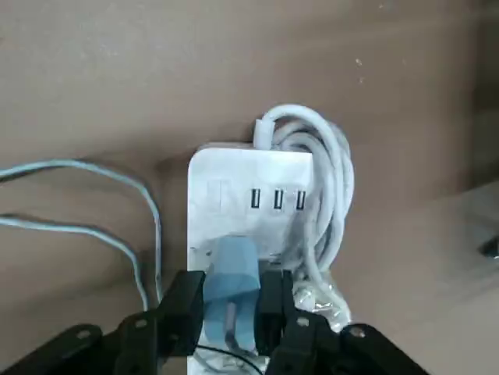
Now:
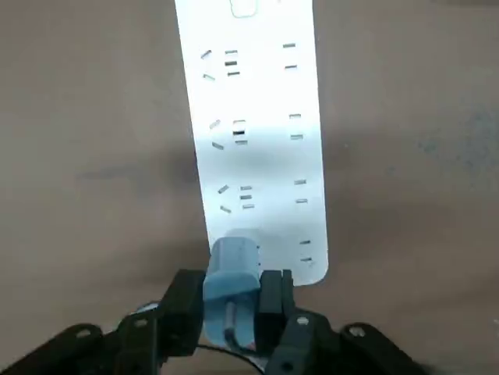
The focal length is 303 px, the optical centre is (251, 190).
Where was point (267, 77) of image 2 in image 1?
out of view
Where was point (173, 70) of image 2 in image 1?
out of view
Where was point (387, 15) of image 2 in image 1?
out of view
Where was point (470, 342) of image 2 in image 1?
[331, 90]
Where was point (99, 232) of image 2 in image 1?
out of view
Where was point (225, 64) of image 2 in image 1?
out of view
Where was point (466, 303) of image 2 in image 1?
[324, 34]
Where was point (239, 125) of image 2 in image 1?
out of view
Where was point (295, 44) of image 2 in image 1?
out of view
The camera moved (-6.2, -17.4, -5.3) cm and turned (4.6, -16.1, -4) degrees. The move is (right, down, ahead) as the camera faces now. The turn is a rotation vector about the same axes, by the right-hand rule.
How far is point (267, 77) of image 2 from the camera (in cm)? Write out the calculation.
Match in image 1: out of view, so can't triangulate
Estimated depth ≈ 18.4 cm
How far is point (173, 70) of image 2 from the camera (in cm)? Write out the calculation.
Match in image 1: out of view, so can't triangulate
Estimated depth ≈ 20.1 cm
